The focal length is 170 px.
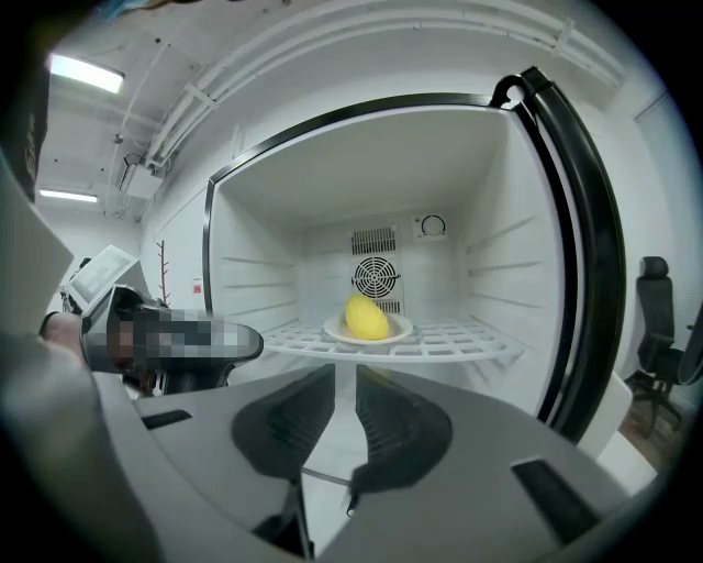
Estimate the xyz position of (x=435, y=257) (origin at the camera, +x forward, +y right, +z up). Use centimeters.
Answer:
(28.9, 16.7, 4.4)

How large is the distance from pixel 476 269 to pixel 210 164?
2237 millimetres

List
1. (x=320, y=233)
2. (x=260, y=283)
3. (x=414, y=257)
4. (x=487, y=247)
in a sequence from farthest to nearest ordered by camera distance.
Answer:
(x=320, y=233) > (x=414, y=257) > (x=260, y=283) > (x=487, y=247)

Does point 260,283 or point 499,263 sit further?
point 260,283

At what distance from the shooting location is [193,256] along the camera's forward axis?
0.97 meters

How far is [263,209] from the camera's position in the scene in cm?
25.6

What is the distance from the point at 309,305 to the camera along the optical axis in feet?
1.22

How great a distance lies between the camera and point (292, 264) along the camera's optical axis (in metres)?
0.35

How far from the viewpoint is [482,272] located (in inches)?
8.01

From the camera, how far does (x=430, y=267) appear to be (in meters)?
0.29

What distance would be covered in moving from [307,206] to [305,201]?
15 mm

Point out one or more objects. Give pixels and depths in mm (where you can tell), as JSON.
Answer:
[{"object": "fridge door", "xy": [592, 274]}, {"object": "white grid shelf", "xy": [467, 343], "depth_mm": 159}, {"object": "corn", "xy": [365, 317]}, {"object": "white plate", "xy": [398, 330]}]

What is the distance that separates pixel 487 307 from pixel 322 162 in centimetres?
29.1

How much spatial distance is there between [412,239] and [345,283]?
0.16 metres

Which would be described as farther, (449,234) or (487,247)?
(449,234)

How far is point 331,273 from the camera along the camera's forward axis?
35.3 centimetres

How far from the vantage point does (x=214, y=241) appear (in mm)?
186

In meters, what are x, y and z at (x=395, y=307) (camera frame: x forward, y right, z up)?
(0.314, 0.096, -0.051)
